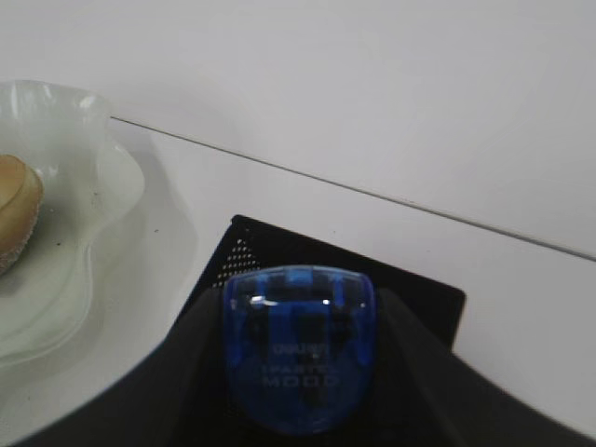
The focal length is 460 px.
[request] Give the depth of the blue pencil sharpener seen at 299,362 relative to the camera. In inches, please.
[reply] 4.0
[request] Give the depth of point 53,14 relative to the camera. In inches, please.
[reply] 17.4
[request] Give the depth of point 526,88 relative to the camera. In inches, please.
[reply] 11.1
